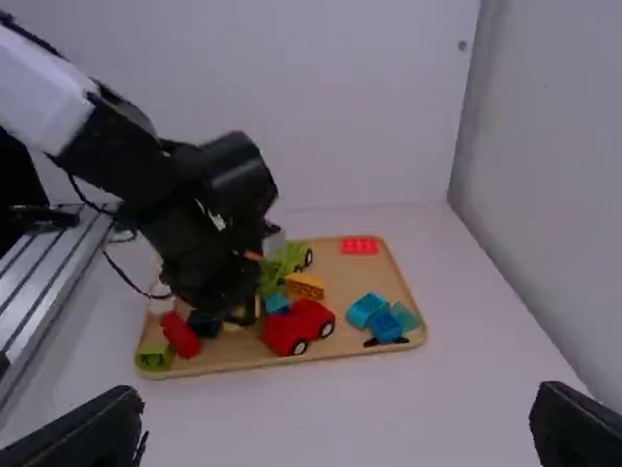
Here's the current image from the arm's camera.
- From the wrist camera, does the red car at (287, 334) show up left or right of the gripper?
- Easy: left.
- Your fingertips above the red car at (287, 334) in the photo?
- No.
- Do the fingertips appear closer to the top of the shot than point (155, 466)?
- Yes.
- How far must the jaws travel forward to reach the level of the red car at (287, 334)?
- 35.1 cm from the fingertips.
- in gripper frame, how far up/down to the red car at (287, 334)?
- Go 24.1 cm down.
